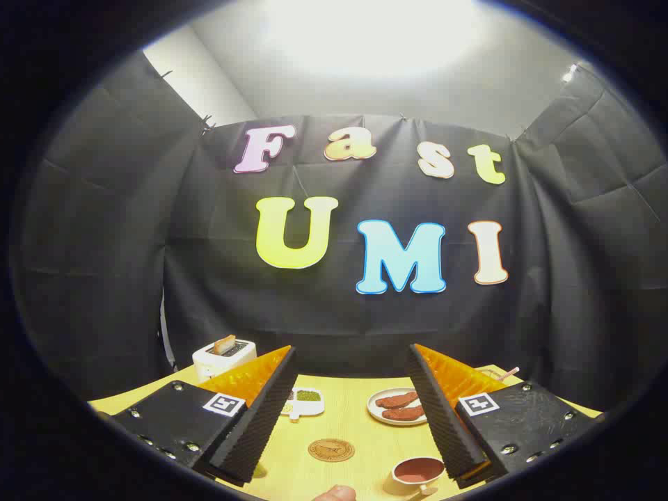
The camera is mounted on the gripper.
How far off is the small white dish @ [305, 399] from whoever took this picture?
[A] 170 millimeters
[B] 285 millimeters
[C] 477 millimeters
[C] 477 millimeters
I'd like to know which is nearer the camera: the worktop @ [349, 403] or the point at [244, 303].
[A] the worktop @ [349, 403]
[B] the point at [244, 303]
[A] the worktop @ [349, 403]
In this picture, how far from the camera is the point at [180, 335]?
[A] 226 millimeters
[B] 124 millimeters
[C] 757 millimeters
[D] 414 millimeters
[C] 757 millimeters
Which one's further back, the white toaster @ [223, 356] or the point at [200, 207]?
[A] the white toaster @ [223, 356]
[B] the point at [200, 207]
[B] the point at [200, 207]
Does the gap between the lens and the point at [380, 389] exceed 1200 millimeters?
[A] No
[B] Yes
[A] No
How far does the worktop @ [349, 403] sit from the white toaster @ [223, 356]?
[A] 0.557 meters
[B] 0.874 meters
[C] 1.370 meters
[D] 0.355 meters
[D] 0.355 meters
